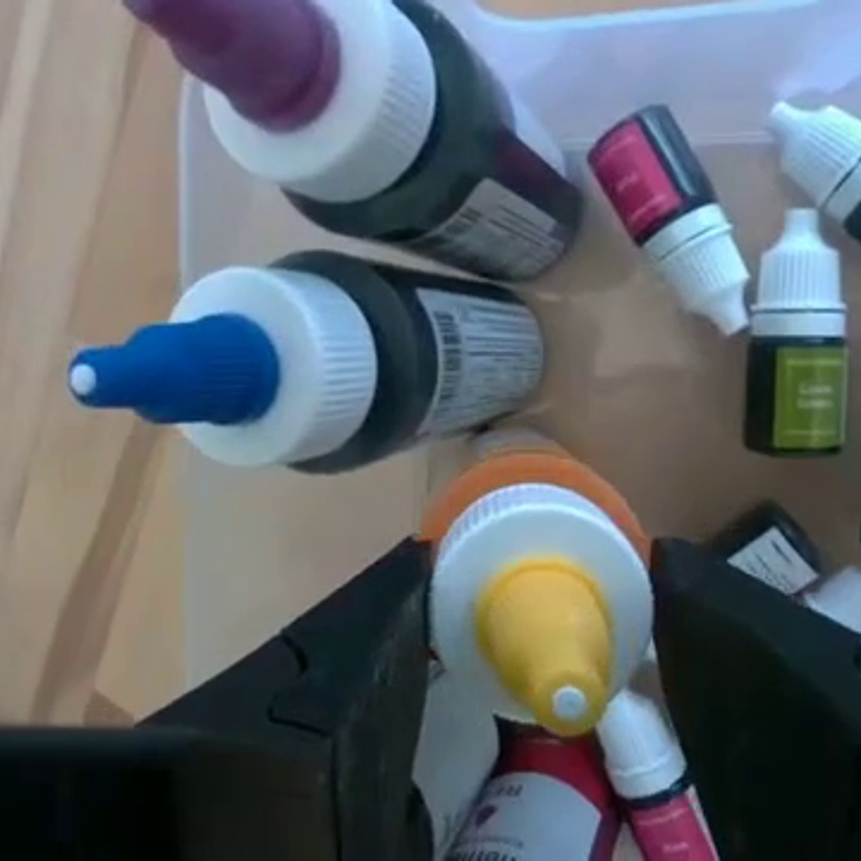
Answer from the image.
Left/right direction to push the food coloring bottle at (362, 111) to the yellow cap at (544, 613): right.
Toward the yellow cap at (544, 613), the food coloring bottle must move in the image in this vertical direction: down.
